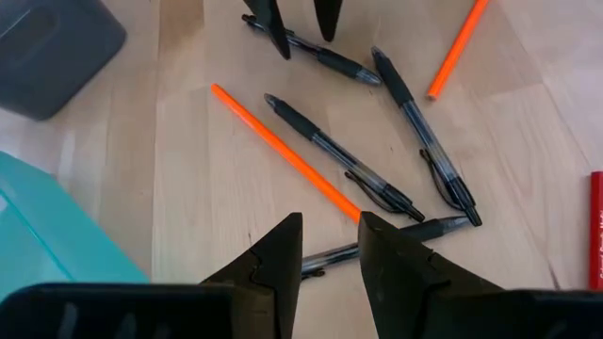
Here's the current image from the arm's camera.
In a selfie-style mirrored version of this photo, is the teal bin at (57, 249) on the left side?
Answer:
no
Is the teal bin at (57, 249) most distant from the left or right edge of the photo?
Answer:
right
